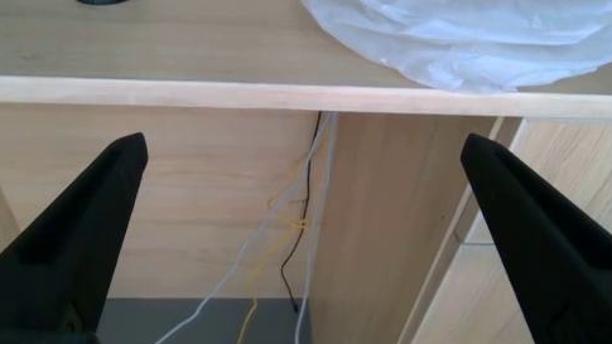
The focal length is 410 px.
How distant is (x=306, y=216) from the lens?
90.9 cm

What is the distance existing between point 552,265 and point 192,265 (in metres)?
1.006

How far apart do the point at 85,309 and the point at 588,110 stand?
0.303 metres

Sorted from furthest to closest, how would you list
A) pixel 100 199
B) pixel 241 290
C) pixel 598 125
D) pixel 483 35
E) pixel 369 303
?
pixel 241 290 → pixel 369 303 → pixel 598 125 → pixel 483 35 → pixel 100 199

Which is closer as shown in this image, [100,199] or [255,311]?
[100,199]

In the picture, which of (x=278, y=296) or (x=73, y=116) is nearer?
(x=73, y=116)

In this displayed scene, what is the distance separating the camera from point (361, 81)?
253 mm

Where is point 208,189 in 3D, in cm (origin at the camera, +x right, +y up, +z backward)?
(-21.0, -3.8, -86.4)

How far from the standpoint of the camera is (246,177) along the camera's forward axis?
2.791 ft

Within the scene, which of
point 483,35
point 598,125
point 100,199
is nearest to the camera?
point 100,199

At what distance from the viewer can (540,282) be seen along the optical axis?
0.097 m

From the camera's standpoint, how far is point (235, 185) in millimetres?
863

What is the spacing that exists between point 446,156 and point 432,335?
0.649 feet

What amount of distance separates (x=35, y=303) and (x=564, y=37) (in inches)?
10.86

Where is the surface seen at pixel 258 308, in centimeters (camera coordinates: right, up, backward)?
(-12.8, -35.1, -105.9)

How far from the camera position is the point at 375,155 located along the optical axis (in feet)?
1.823

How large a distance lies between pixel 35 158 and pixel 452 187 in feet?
2.555

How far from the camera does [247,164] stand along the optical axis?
2.722 feet

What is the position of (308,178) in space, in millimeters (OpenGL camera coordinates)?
(1, -14, -847)

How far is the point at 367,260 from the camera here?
591 mm

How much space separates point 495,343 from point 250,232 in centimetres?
59.7

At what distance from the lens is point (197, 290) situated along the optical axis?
1083 millimetres
